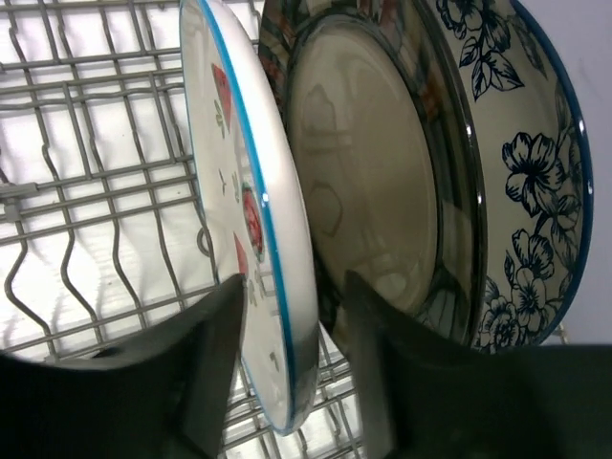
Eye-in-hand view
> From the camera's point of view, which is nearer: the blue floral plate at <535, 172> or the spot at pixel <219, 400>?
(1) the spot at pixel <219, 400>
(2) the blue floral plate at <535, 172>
1
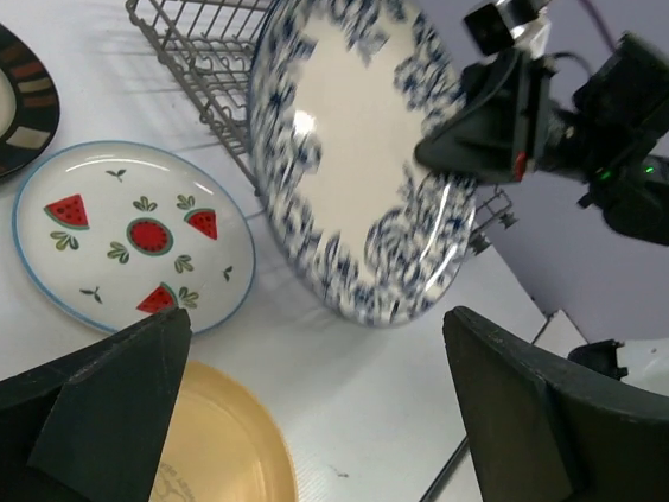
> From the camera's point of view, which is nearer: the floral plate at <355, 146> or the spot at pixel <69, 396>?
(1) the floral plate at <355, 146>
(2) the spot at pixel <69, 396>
2
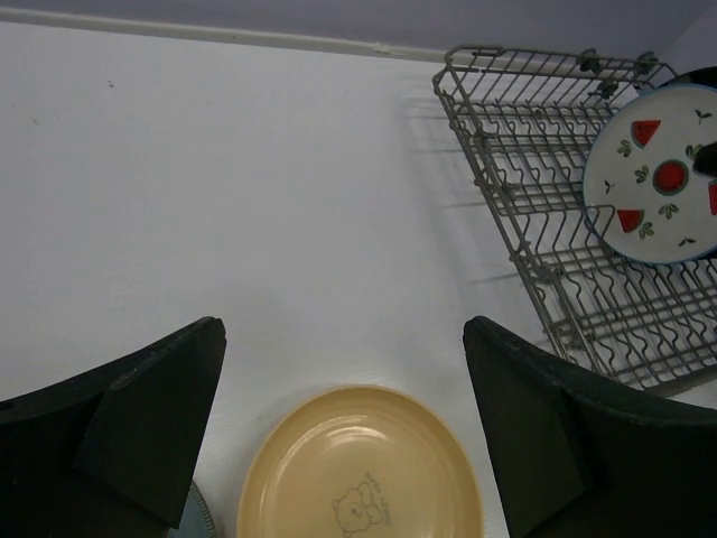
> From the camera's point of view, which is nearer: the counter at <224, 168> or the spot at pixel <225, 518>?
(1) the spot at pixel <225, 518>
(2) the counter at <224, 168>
1
